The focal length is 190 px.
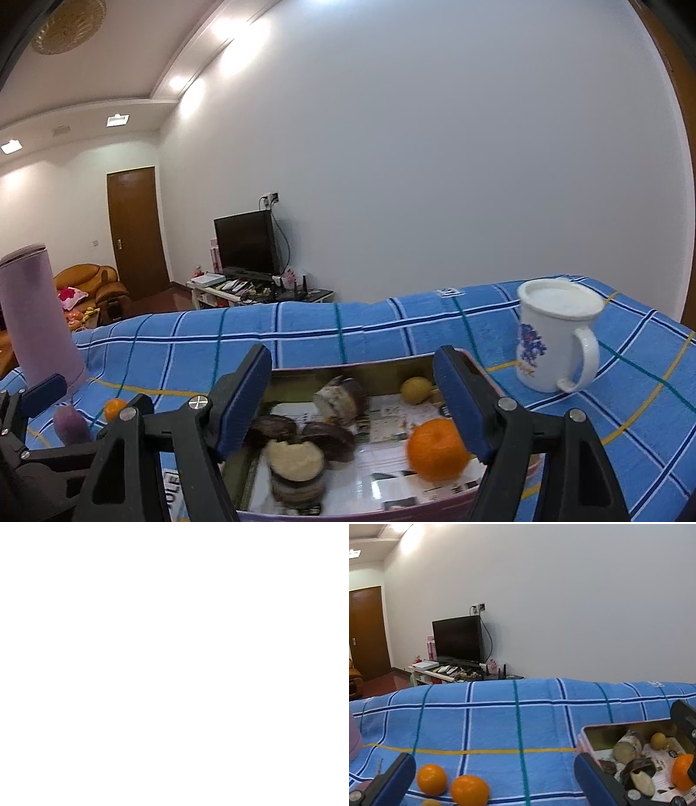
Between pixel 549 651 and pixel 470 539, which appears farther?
pixel 470 539

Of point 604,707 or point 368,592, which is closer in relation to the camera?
point 604,707

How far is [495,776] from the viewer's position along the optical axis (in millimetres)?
197

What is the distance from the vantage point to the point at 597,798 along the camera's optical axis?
0.07m

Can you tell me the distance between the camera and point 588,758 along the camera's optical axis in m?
0.10

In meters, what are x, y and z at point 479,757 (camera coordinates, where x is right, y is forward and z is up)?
(-0.056, 0.229, -0.122)

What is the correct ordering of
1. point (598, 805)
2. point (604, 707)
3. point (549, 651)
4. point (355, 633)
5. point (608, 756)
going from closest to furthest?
point (598, 805) < point (608, 756) < point (604, 707) < point (549, 651) < point (355, 633)

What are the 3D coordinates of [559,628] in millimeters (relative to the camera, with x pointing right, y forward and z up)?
(272, 1397, 272)

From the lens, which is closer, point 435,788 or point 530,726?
point 435,788

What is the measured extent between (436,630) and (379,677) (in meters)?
2.69

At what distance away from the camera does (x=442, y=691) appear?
0.31 meters

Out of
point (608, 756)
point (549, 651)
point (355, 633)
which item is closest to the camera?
point (608, 756)

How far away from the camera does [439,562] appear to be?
2016mm

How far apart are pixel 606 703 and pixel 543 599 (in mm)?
1244

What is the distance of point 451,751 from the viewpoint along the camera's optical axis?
0.23m

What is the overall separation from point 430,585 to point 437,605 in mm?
359

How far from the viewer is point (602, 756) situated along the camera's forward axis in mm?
227

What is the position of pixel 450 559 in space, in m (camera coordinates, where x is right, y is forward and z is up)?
(-0.760, 1.891, 1.281)

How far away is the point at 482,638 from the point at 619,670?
1.16 m

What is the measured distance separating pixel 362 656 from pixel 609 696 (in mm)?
4528

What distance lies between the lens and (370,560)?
2.89 meters

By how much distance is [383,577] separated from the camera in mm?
3260

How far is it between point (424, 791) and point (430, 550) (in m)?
2.80
